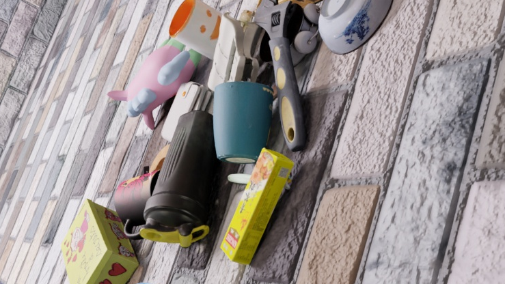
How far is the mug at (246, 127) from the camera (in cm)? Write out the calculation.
Opposite edges: (242, 81), (242, 163)
Real size across the line of sight ≈ 11.9 cm
Size in pixels = 163 − 81 = 82 px
Focal length ≈ 630 px
Depth = focal length × real size ÷ size in pixels = 630 × 11.9 ÷ 82 = 91.4 cm
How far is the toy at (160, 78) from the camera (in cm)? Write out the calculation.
Opposite edges: (181, 43), (127, 115)
Real size across the line of sight ≈ 17.7 cm
Size in pixels = √((181 − 127)² + (115 − 43)²) = 90 px
Depth = focal length × real size ÷ size in pixels = 630 × 17.7 ÷ 90 = 123.9 cm
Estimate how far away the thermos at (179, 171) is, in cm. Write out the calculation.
Opposite edges: (200, 110), (171, 242)
Real size across the line of sight ≈ 21.0 cm
Size in pixels = √((200 − 171)² + (242 − 110)²) = 135 px
Depth = focal length × real size ÷ size in pixels = 630 × 21.0 ÷ 135 = 98.0 cm
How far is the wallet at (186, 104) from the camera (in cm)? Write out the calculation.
Opposite edges: (197, 83), (167, 142)
Real size across the line of sight ≈ 12.0 cm
Size in pixels = √((197 − 167)² + (142 − 83)²) = 66 px
Depth = focal length × real size ÷ size in pixels = 630 × 12.0 ÷ 66 = 114.5 cm
